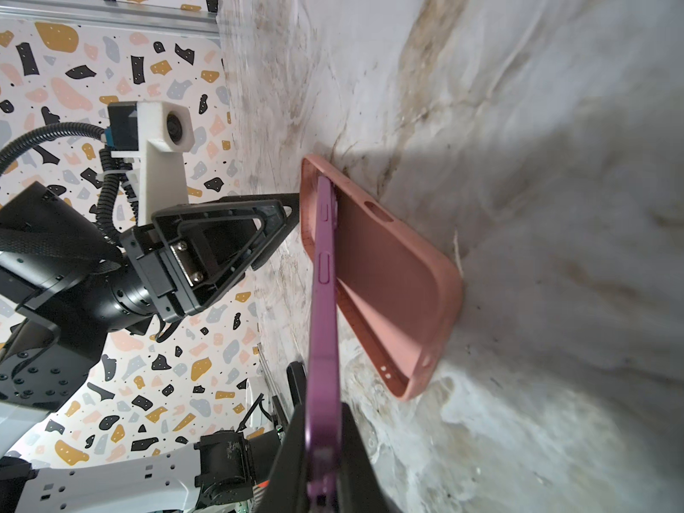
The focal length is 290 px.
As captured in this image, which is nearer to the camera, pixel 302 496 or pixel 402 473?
pixel 302 496

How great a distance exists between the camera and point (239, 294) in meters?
0.74

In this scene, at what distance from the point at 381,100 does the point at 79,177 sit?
72.5cm

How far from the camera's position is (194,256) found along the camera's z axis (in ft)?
0.60

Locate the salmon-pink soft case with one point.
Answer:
[397, 289]

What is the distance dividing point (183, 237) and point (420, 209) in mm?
145

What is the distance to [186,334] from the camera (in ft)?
2.28

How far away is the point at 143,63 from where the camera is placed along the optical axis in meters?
0.59

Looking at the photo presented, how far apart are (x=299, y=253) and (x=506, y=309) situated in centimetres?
21.6

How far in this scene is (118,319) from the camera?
0.23 meters

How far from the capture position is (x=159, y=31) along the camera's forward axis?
58.9cm

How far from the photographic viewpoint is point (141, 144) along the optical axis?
0.19 meters

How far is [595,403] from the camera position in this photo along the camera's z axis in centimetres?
7.5

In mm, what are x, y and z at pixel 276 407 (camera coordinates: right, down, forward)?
(-124, 266, 539)

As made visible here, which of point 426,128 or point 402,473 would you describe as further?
point 402,473

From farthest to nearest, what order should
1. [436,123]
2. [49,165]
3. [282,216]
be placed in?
[49,165], [282,216], [436,123]

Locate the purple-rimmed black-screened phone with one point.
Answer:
(324, 311)

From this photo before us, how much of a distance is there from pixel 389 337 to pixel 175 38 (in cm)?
77.8

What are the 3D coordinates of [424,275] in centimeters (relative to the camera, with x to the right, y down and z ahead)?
(3.1, 0.7, 11.4)
